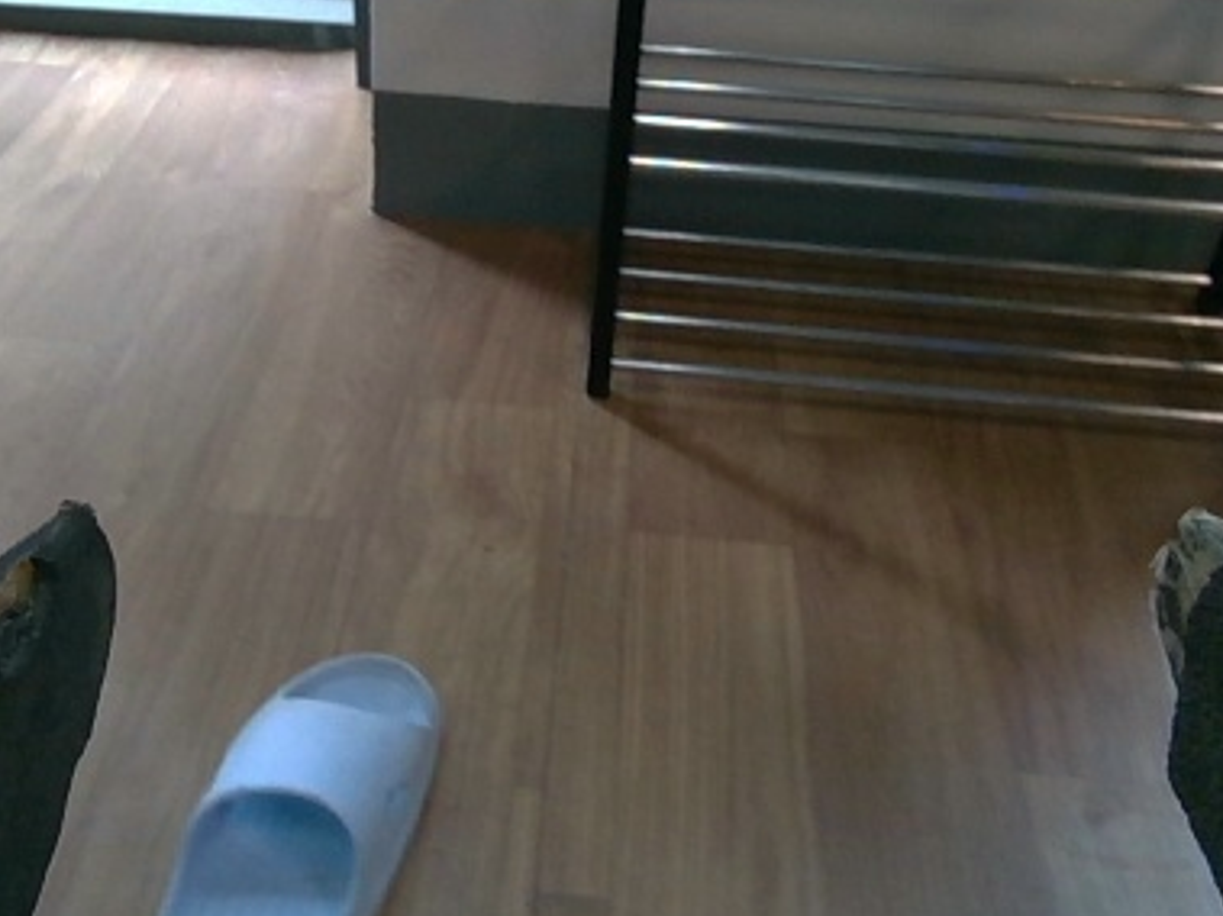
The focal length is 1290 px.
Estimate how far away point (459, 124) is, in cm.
103.8
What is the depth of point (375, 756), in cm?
59.9
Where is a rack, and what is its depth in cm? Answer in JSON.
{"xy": [837, 333], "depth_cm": 92.2}
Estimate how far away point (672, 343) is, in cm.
92.4
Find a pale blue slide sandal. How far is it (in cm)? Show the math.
Position in the image: (298, 833)
Edge pixels: (195, 818), (382, 899)
Size in the image = √((382 - 195)² + (899 - 818)²) = 204 px
Real size ≈ 9.4 cm
Depth = focal length · real size / size in the image = 1290 · 9.4 / 204 = 59.4 cm
